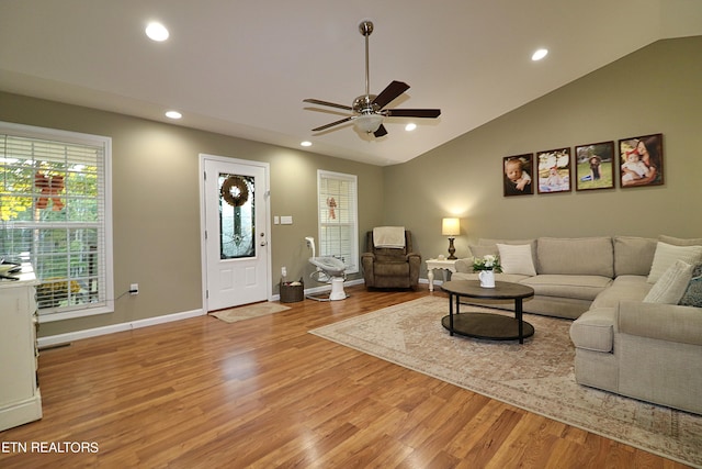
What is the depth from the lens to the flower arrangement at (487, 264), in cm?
329.3
